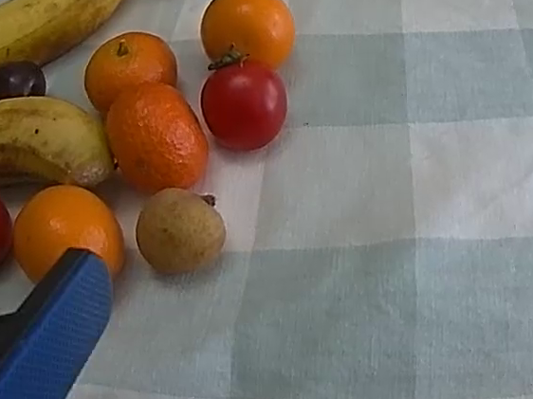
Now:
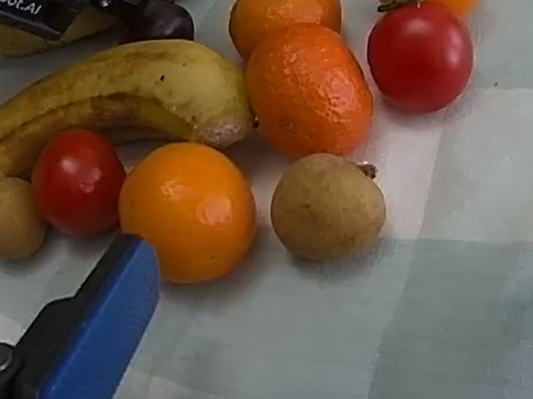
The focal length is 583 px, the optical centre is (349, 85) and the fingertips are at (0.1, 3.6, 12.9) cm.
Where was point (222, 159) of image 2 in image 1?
[92, 197]
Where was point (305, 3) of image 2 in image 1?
[148, 63]
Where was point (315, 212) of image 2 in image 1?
[172, 235]
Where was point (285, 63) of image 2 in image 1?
[139, 117]
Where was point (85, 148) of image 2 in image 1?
out of view
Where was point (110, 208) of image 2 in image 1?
[0, 244]
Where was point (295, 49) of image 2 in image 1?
[146, 105]
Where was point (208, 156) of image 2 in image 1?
[81, 195]
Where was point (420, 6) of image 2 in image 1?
[242, 64]
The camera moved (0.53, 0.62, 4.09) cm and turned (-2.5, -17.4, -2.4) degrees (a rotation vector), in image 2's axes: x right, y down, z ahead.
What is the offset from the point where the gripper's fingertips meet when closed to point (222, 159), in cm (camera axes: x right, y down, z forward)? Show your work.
Same point in image 1: (92, 197)
Lens distortion: too large to triangulate
Estimated depth ≈ 14.9 cm
Right of the camera = (x - centre x) · depth / focal length = (222 - 349) · 14.9 / 583 = -3.2 cm
Down from the camera = (y - centre y) · depth / focal length = (159 - 85) · 14.9 / 583 = 1.9 cm
Offset = (right, down, depth) - fingertips = (-3.2, 1.9, 14.9) - (0.1, 3.6, 12.9) = (-3.3, -1.7, 2.0) cm
If I closed now, would that point be between the fingertips? no
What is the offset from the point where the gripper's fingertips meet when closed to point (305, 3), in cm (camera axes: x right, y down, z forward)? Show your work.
Same point in image 1: (148, 63)
Lens distortion: small
Corrected for the turn = (148, 63) rotated by (2.5, 17.4, 2.4) degrees = (334, 35)
Disparity in y = 35 - 3 = 32 px
Pixels from centre = 35 - 85 = -50 px
Depth = (focal length · move down - pixels from centre · move ahead) / disparity = (583 · 0.62 - (-50) · 4.09) / 32 = (361.46 - (-204.5)) / 32 = 565.96 / 32 = 17.7 cm
Right of the camera = (x - centre x) · depth / focal length = (305 - 349) · 17.7 / 583 = -1.3 cm
Down from the camera = (y - centre y) · depth / focal length = (3 - 85) · 17.7 / 583 = -2.5 cm
Offset = (right, down, depth) - fingertips = (-1.3, -2.5, 17.7) - (0.1, 3.6, 12.9) = (-1.4, -6.1, 4.8) cm
If I closed now, would that point be between the fingertips? no
